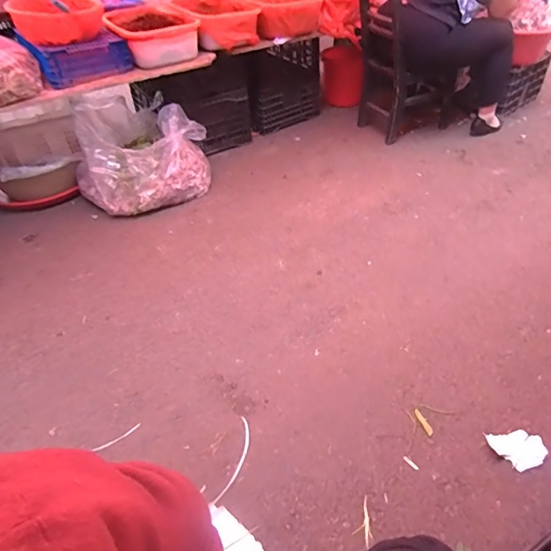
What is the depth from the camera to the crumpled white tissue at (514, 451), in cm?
105.1
